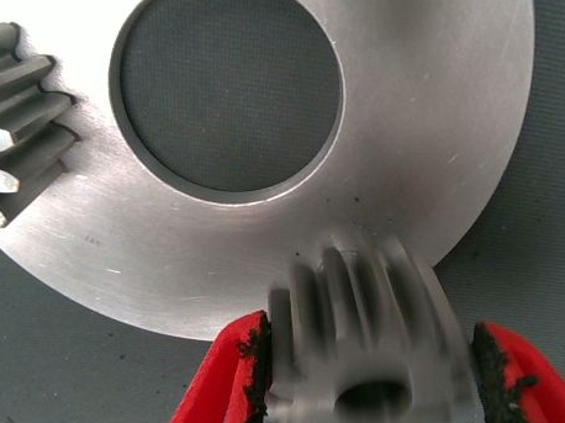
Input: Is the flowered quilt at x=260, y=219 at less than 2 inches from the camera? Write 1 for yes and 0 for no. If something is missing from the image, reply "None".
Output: None
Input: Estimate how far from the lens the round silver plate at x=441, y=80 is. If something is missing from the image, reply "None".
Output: The estimated depth of the round silver plate at x=441, y=80 from the camera is 4.1 inches.
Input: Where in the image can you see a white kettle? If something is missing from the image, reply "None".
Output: None
